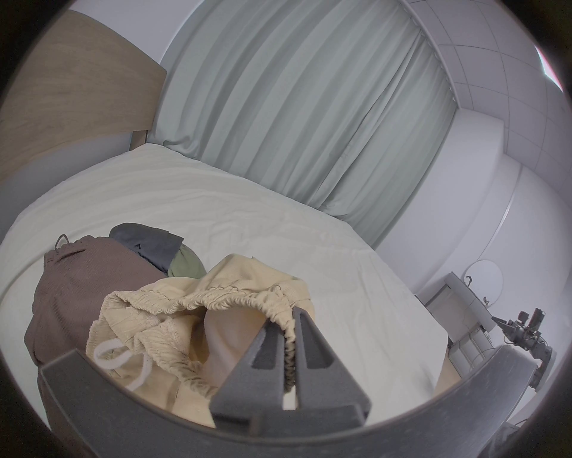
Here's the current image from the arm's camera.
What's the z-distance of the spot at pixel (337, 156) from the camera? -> Roughly 48.2 inches.
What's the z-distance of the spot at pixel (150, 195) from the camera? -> Roughly 15.2 inches.
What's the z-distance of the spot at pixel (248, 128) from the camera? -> Roughly 36.0 inches.
